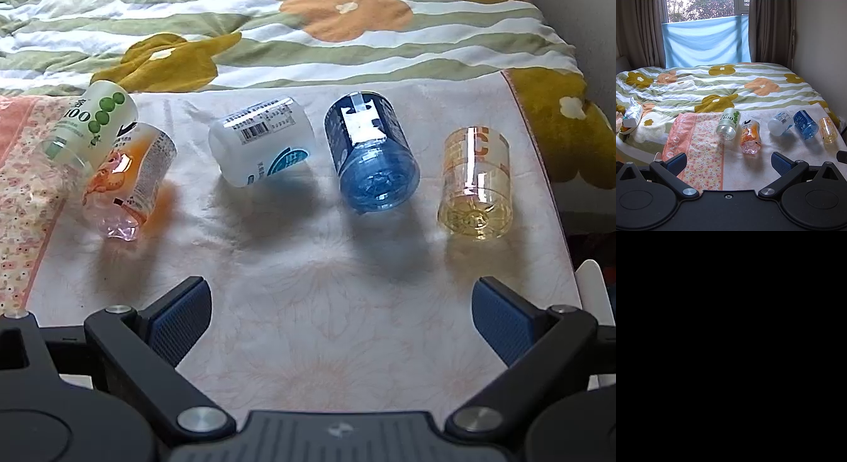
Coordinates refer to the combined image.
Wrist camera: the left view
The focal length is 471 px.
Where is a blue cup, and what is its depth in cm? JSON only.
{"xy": [372, 159], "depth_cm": 36.0}
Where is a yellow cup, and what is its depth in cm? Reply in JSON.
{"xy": [477, 181], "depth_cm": 34.9}
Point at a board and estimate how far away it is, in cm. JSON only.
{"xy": [332, 289], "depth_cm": 34.4}
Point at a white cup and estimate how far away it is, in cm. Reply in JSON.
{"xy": [263, 150], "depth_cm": 37.4}
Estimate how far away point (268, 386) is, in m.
0.29
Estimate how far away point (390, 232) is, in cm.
37.9
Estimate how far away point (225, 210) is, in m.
0.39
